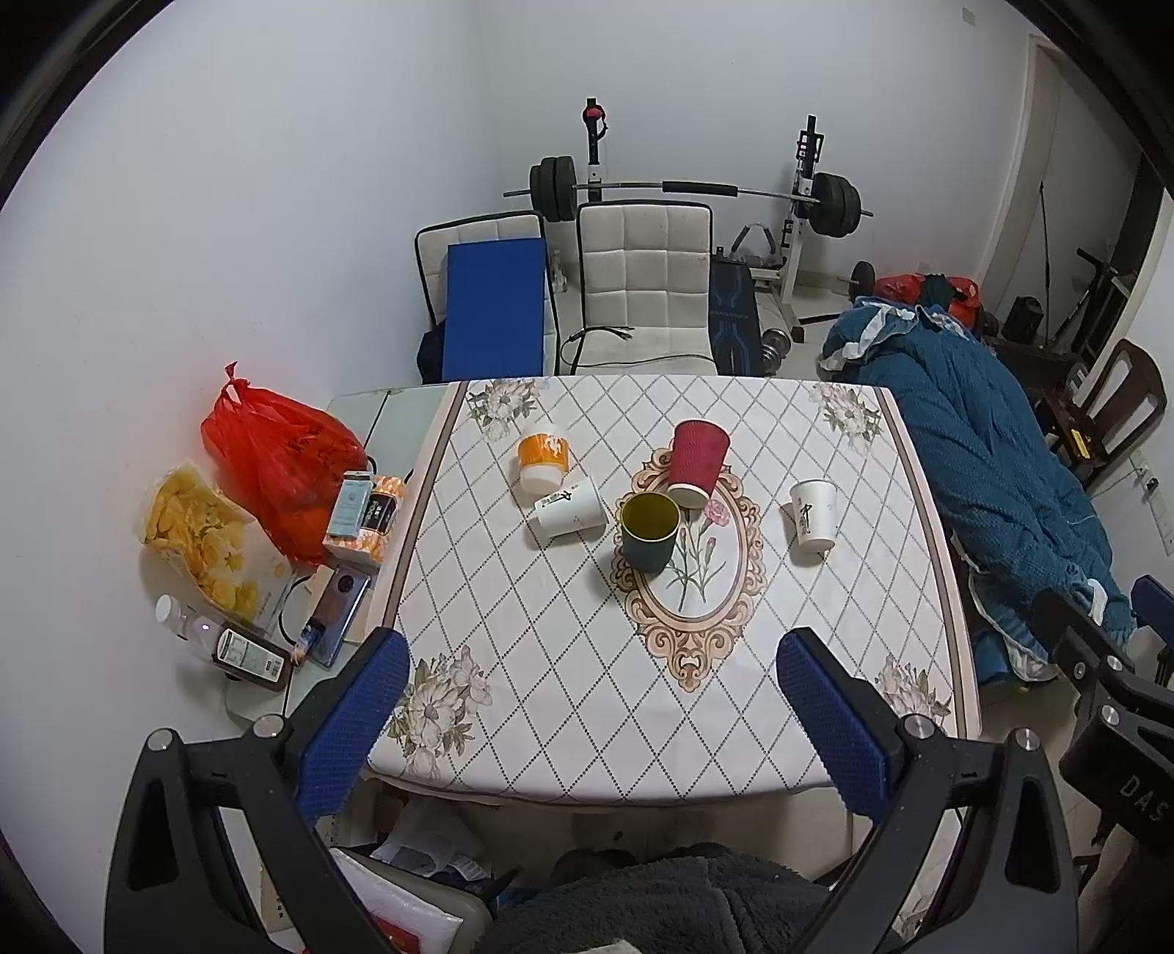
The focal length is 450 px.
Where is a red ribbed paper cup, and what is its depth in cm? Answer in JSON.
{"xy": [698, 442], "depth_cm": 63.9}
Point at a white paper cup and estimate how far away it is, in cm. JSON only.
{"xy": [813, 498], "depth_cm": 58.8}
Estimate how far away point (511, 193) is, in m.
1.76
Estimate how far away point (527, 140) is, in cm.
163.8
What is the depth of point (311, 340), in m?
0.78
